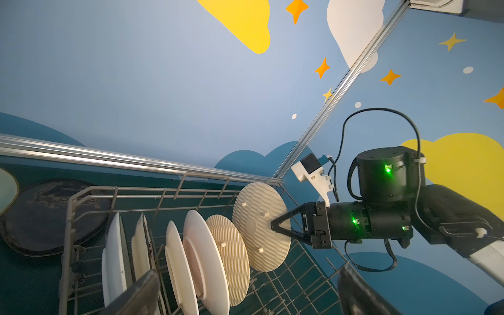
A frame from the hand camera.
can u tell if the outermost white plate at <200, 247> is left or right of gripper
left
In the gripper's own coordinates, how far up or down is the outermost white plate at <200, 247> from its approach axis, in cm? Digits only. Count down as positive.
14.5
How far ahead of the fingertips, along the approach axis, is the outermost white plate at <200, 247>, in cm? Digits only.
15.4
